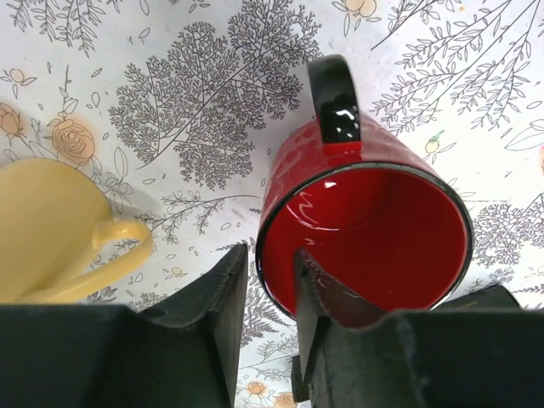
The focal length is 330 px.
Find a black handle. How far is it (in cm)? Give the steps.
Position in the image: (331, 84)
Endpoints: (326, 56), (343, 141)
Size in pixels = sqrt((343 - 326)**2 + (141 - 56)**2) = 87 px
Physical size ~ 3.2 cm
Distance from the camera = focal length * physical size / size in pixels = 330 * 3.2 / 87 = 12.1 cm
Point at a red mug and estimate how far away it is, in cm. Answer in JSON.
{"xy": [352, 197], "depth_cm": 20.0}
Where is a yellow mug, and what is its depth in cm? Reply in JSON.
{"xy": [57, 223], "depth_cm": 18.6}
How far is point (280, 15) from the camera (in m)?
0.168
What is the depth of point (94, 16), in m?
0.171
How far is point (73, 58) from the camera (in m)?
0.182
